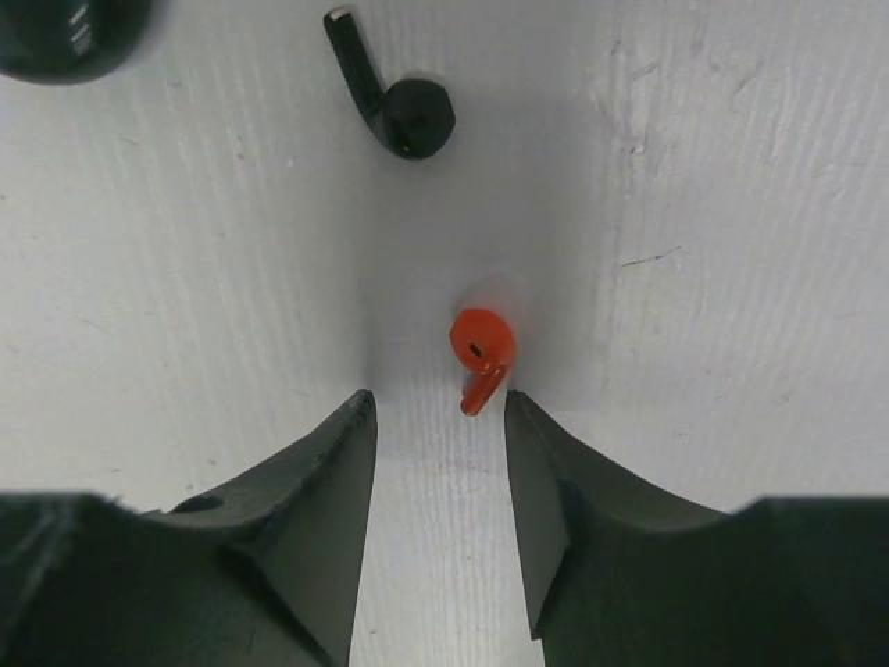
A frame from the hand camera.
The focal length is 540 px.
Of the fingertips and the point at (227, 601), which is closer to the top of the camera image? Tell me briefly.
The fingertips are nearer the top of the camera image than the point at (227, 601).

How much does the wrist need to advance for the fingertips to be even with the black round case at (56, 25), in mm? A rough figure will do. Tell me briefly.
25 mm forward.

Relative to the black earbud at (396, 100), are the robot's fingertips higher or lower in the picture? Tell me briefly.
In the picture, the robot's fingertips appear lower than the black earbud at (396, 100).

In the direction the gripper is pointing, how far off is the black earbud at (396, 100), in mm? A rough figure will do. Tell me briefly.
25 mm along the approach axis.

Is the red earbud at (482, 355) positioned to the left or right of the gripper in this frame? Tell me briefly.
Right, that's it.

